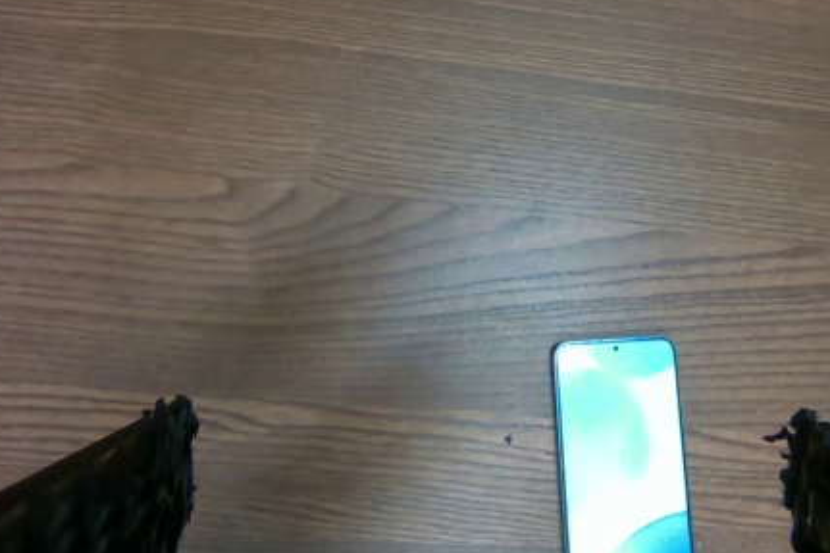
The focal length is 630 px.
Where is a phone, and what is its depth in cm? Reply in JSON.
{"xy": [617, 372], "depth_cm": 37.0}
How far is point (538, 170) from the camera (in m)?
0.391
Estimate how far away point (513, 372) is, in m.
0.368
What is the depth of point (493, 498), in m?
0.356
